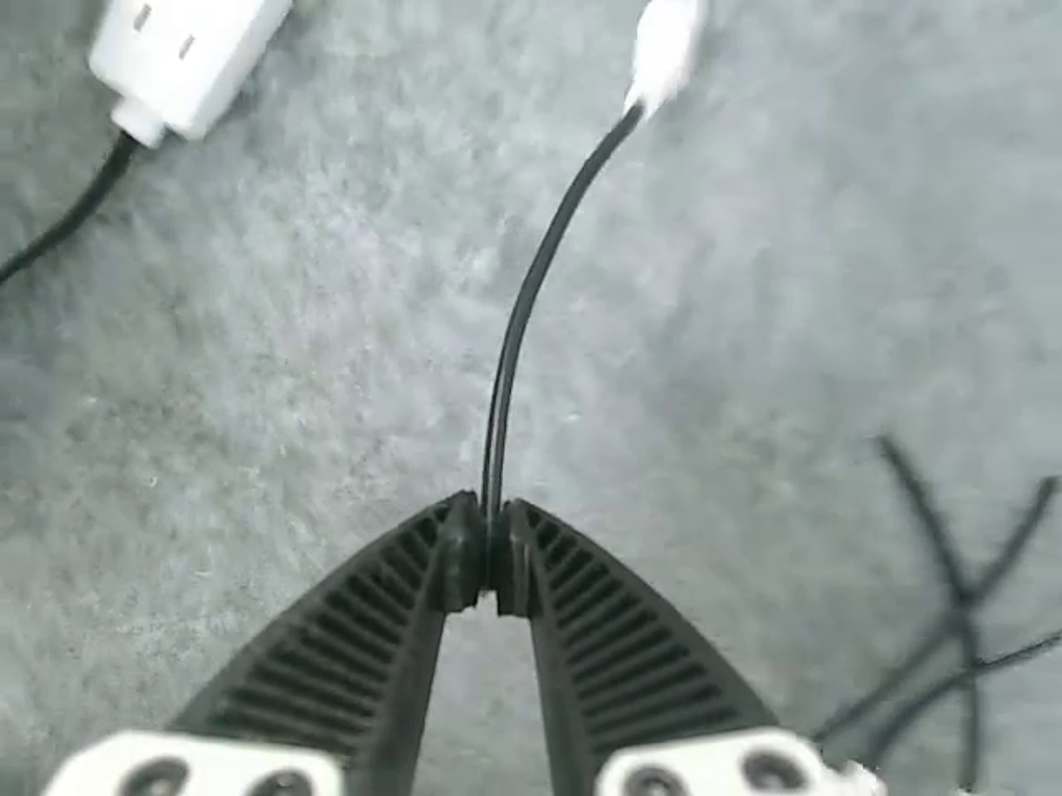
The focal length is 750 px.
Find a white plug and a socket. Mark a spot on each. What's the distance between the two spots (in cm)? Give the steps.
White plug: pixel (666, 50), depth ~ 23.3 cm
Socket: pixel (175, 50), depth ~ 19.8 cm
Gap in the image plane ~ 13.6 cm
Depth gap = 23.3 - 19.8 = 3.5 cm
Distance = sqrt(gap in the image plane**2 + depth gap**2) = sqrt(13.6**2 + 3.5**2) = 14.0 cm
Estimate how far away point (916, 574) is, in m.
0.26
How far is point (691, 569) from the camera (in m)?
0.25
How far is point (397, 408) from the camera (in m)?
0.23
